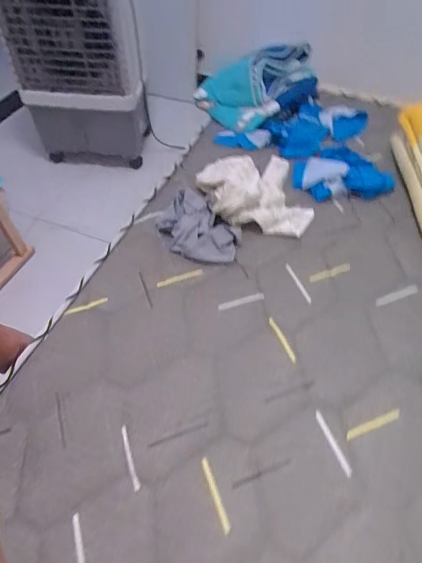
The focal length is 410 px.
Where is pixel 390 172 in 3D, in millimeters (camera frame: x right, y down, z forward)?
(519, -315, 1189)

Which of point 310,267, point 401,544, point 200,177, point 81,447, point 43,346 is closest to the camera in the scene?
point 401,544

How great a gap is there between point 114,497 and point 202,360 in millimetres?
289

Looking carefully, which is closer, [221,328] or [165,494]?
[165,494]

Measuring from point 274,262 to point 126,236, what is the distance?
0.398 metres

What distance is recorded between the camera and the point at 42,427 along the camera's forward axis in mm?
743

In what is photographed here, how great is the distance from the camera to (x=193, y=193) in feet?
3.713

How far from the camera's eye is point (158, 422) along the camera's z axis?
75.2 centimetres

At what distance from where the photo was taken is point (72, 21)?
160.8cm

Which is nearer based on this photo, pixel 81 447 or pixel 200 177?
pixel 81 447

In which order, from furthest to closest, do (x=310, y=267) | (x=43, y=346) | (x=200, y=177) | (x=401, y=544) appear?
(x=200, y=177) → (x=310, y=267) → (x=43, y=346) → (x=401, y=544)

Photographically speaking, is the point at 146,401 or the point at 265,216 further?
the point at 265,216

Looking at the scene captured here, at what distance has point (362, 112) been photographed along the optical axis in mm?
1418

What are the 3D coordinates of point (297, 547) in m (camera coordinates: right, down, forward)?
(0.133, 0.409, 0.635)

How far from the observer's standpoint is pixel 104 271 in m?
1.008

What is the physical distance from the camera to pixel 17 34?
173.5cm

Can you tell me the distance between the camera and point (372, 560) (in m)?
0.618

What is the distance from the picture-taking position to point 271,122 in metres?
1.405

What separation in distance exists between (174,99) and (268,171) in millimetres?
1615

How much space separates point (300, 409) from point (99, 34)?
157.0 centimetres

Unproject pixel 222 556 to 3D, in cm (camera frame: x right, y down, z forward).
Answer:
(1.8, 41.6, 62.4)

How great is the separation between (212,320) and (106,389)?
0.865 ft

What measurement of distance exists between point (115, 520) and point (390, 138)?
3.998 ft
